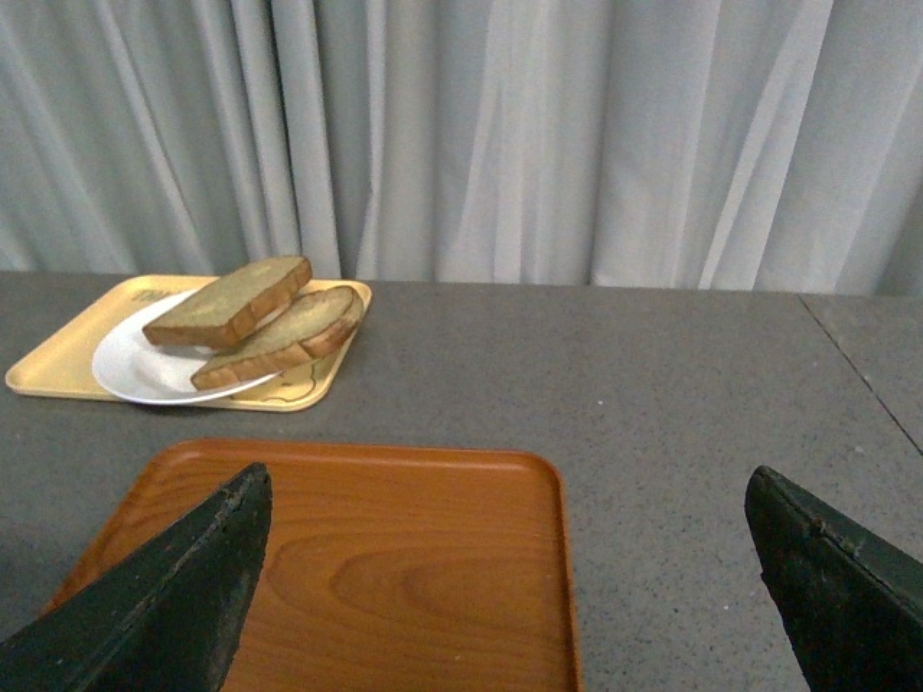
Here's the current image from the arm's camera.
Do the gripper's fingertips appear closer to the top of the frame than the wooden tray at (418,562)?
yes
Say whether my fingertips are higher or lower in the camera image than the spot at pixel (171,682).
higher
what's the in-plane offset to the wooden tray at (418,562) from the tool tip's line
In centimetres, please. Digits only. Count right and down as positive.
[-3.6, 22.7]
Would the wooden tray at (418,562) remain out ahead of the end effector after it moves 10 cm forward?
yes
